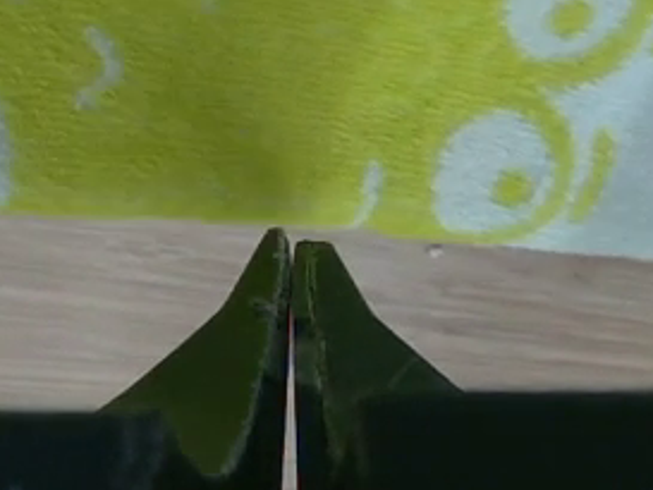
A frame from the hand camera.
Operator: between the spot at (x=630, y=68) and the spot at (x=333, y=278) which is further from camera
Tell me briefly.
Robot: It's the spot at (x=630, y=68).
Operator: between the spot at (x=580, y=1) and the spot at (x=271, y=333) which is further from camera
Tell me briefly.
Robot: It's the spot at (x=580, y=1).
Operator: between the spot at (x=68, y=424) and the spot at (x=434, y=230) which is further from camera
Tell me briefly.
Robot: It's the spot at (x=434, y=230).
Operator: Measure the straight-line distance from the spot at (x=68, y=424) to the spot at (x=333, y=278). Tell me briefly.
Robot: About 88 millimetres, straight-line.
